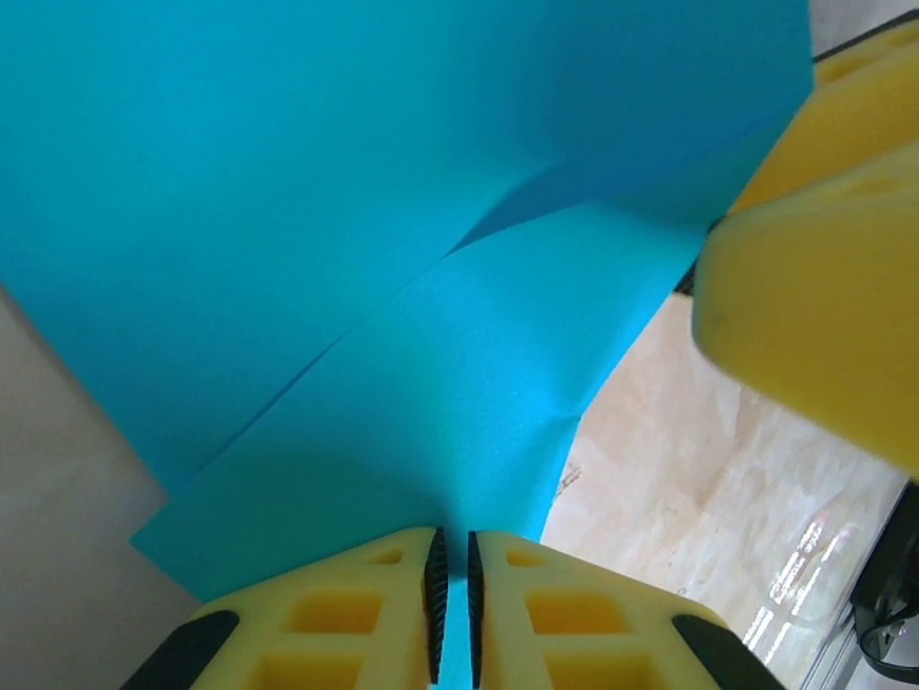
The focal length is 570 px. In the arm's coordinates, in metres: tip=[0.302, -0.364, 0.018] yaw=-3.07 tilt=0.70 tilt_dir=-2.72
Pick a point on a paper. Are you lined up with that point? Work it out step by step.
Paper: pixel (359, 216)
Going straight down, the gripper lands at: (454, 556)
Error right in the image ≈ -0.017 m
Error up in the image ≈ 0.054 m
Image right, in the arm's axes = (cos(yaw), sin(yaw)) = (cos(-3.07), sin(-3.07)) = (-0.997, -0.072)
Image up, in the arm's axes = (-sin(yaw), cos(yaw)) = (0.072, -0.997)
Move = error right * image right + error up * image up = -0.017 * (-0.997, -0.072) + 0.054 * (0.072, -0.997) = (0.021, -0.053) m
Target = tip + move = (0.302, -0.364) + (0.021, -0.053) = (0.323, -0.417) m
Distance to move = sqrt(0.021^2 + (-0.053)^2) = 0.057 m
Lined up (within 0.02 m)? 0.057 >= 0.02, so no
